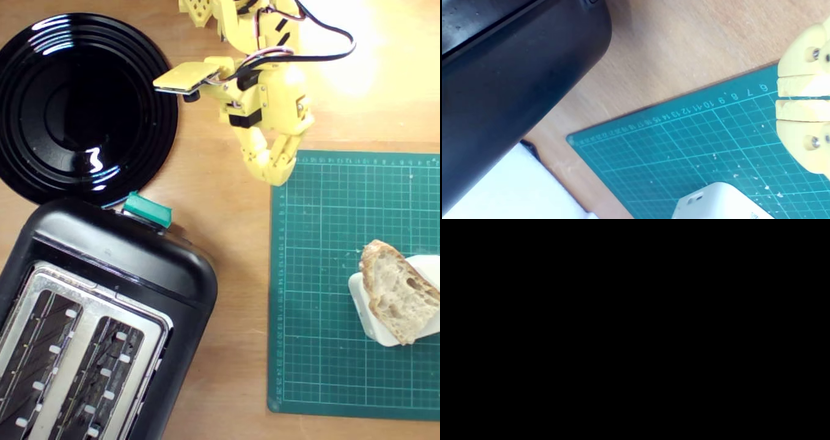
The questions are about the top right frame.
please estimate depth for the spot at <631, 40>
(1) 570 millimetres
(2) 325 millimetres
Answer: (2) 325 millimetres
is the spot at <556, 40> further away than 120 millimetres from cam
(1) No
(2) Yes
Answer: (2) Yes
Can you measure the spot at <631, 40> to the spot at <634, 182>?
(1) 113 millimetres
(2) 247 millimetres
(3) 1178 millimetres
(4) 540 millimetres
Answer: (2) 247 millimetres
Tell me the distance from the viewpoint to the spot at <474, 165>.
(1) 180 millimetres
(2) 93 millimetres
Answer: (1) 180 millimetres
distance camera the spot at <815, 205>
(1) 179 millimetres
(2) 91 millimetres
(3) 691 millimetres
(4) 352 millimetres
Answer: (4) 352 millimetres
